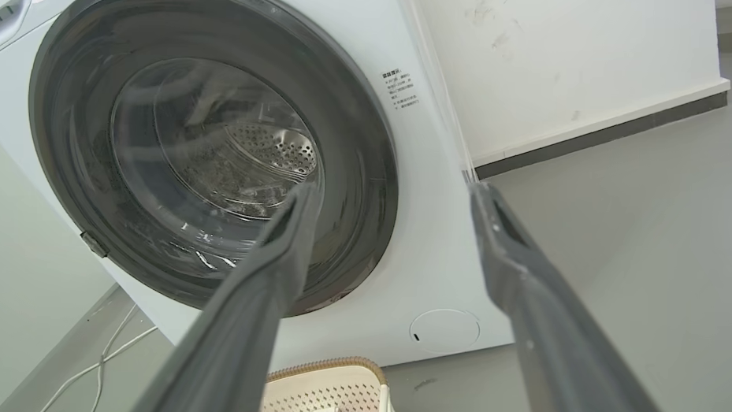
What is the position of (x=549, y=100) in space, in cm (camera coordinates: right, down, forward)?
(49.0, -28.2, 99.5)

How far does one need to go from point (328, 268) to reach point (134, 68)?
34.9 cm

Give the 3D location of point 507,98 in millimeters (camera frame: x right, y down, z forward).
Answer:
(381, -291, 1009)

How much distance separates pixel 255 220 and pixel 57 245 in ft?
3.554

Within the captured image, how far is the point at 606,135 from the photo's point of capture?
3.356 feet

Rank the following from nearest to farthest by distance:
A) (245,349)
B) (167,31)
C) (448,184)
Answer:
(245,349) → (167,31) → (448,184)

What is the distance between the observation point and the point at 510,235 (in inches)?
3.55

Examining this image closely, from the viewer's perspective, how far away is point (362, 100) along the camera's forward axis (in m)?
0.411

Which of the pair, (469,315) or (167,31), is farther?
(469,315)

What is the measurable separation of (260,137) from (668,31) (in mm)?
993

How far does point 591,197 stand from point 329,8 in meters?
0.778

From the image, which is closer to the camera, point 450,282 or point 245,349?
point 245,349

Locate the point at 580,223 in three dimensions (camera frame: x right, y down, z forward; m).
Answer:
(0.478, 0.039, 0.848)

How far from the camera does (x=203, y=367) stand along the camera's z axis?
0.066 meters

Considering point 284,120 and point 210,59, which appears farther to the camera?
point 284,120

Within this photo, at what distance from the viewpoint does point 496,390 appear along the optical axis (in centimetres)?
64.0

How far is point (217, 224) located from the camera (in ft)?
2.137

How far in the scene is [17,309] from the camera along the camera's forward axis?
1188 mm

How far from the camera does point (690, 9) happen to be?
0.829m

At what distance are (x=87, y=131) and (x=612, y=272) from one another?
88.1 centimetres

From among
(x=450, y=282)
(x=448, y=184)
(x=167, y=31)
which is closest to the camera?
(x=167, y=31)

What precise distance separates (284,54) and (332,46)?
0.170 feet

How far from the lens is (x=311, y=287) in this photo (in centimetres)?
57.7
